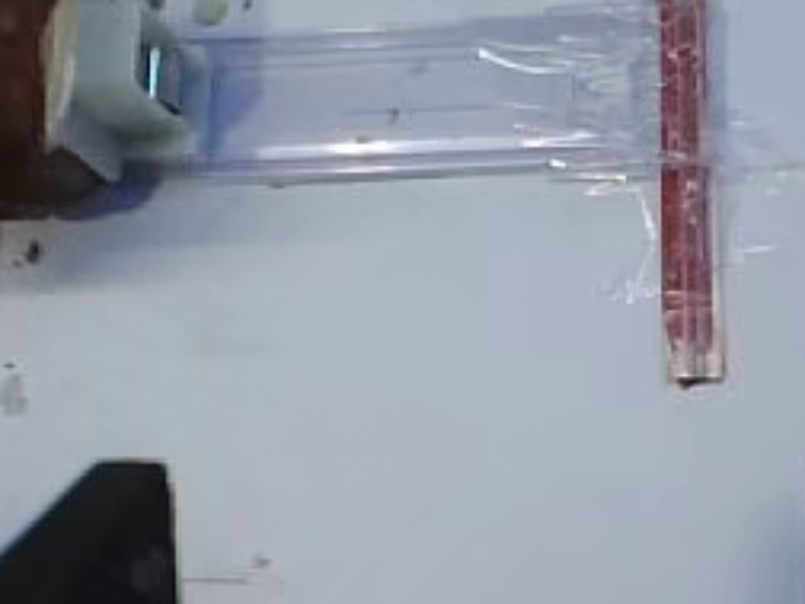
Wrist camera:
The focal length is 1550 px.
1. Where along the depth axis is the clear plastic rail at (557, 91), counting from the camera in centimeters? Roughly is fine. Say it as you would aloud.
thirty-four centimetres
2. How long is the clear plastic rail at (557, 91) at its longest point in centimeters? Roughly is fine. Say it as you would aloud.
ten centimetres
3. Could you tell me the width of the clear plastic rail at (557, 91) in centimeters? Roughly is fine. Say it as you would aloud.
three centimetres
